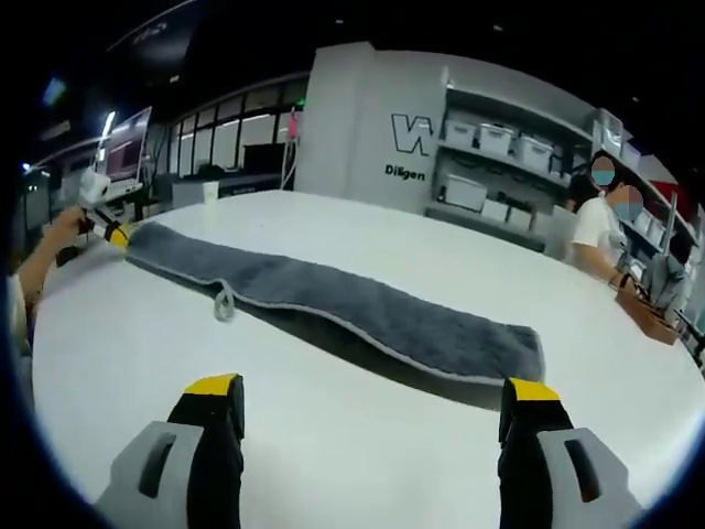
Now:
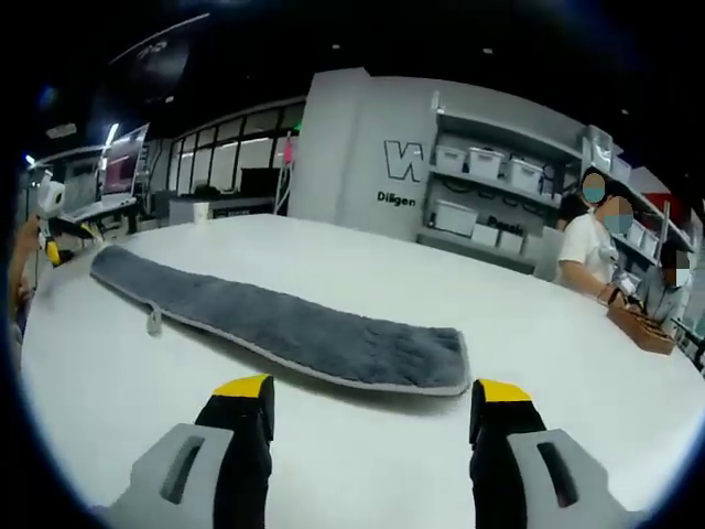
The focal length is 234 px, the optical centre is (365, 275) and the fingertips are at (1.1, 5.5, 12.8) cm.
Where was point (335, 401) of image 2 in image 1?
[407, 388]
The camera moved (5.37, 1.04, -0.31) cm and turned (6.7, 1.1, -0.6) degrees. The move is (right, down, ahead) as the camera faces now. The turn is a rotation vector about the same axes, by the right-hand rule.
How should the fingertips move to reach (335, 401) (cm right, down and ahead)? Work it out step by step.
Same point in image 1: (407, 388)
Lens distortion: too large to triangulate
Depth by eye: about 18.0 cm
Right of the camera: about -2.6 cm
Down from the camera: about 10.9 cm
From the fingertips = (right, down, depth) - fingertips = (-2.6, 10.9, 18.0) - (1.1, 5.5, 12.8) = (-3.7, 5.4, 5.2) cm
Is that point where the fingertips would close? no
